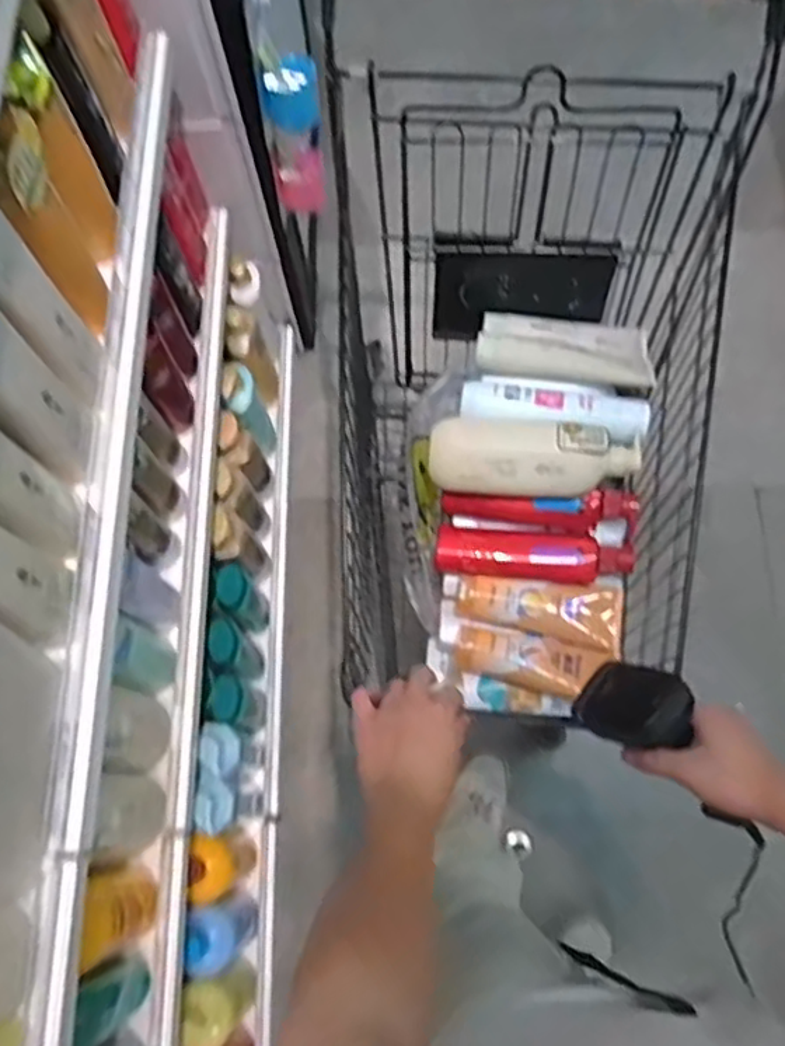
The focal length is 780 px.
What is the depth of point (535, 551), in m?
0.916
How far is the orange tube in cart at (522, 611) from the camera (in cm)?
92.6
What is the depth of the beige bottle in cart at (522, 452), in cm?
91.0
